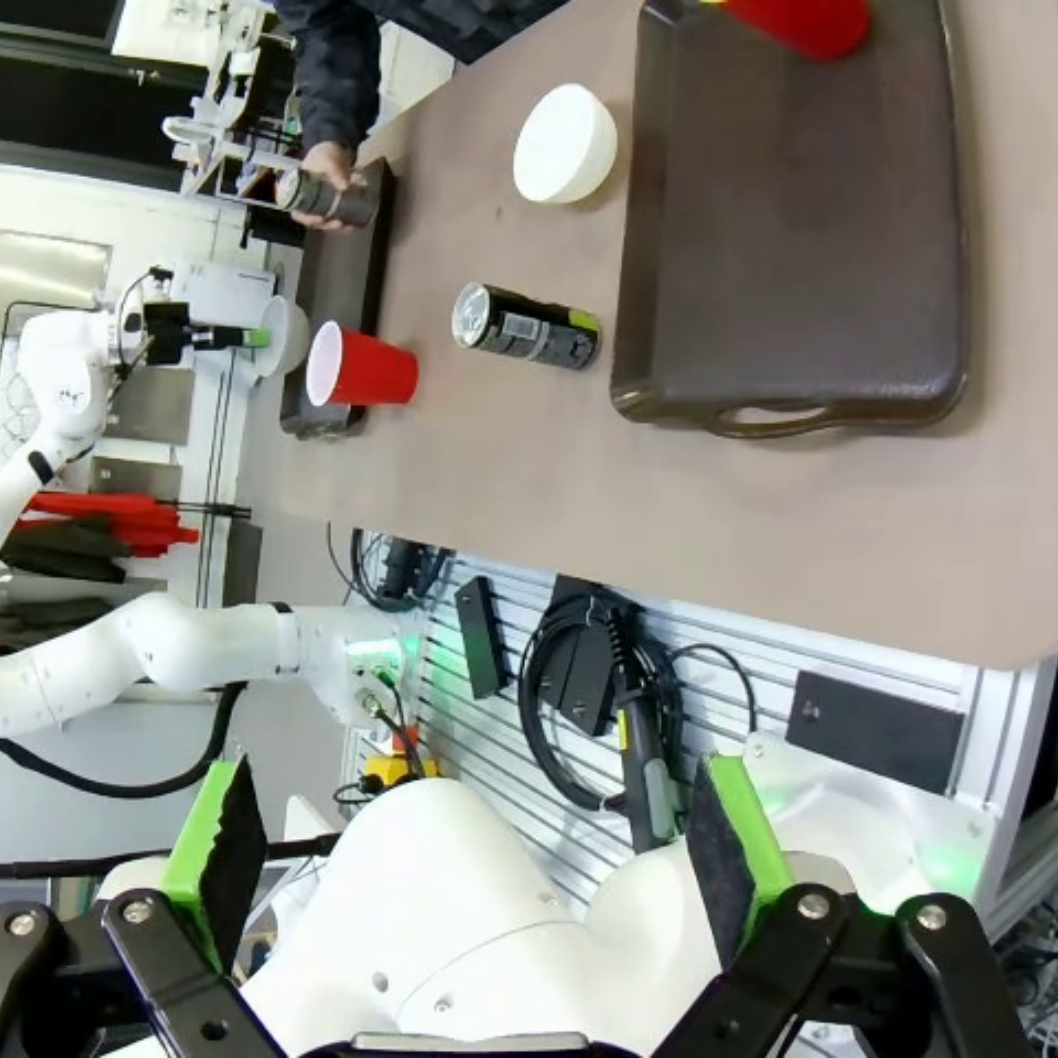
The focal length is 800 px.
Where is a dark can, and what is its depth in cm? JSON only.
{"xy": [494, 320], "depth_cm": 58.7}
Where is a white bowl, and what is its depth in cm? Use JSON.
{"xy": [565, 155], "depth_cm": 61.5}
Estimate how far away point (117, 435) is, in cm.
418.9
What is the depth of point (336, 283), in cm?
115.7
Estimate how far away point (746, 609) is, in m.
0.506
